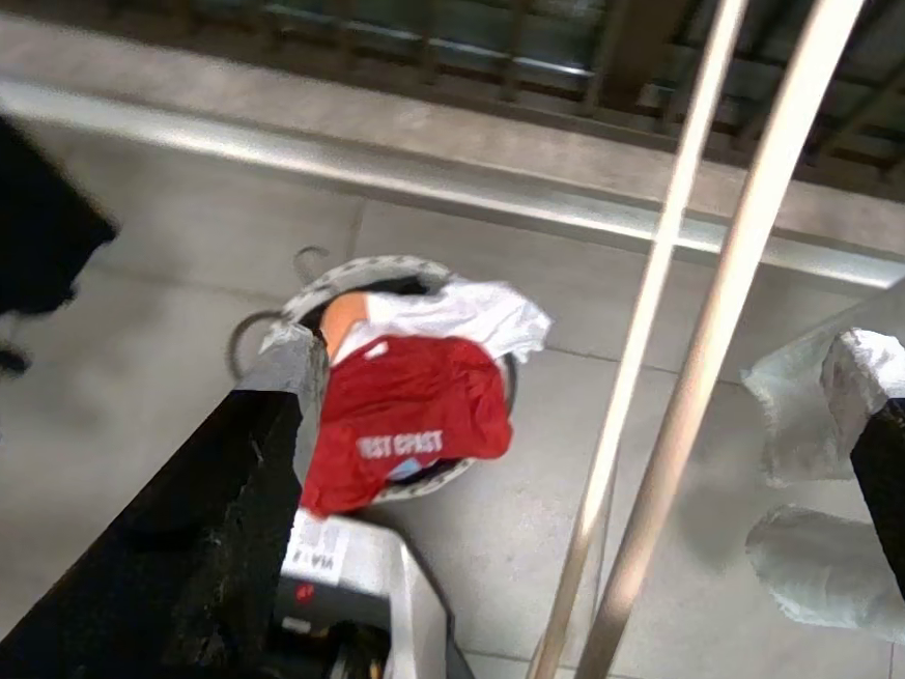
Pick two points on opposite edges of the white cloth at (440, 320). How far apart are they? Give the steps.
Actual size ≈ 28.8 cm
Edges: (358, 322), (551, 319)
Size in the image = √((551 - 358)² + (322 - 319)²) = 193 px
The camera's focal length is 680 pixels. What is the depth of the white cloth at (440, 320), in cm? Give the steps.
Depth = focal length × actual size / size in the image = 680 × 28.8 / 193 = 101.5 cm
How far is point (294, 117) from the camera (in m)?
1.094
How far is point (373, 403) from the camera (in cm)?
94.3
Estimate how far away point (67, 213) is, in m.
0.747
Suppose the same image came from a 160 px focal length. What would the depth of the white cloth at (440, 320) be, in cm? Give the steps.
Depth = focal length × actual size / size in the image = 160 × 28.8 / 193 = 23.9 cm
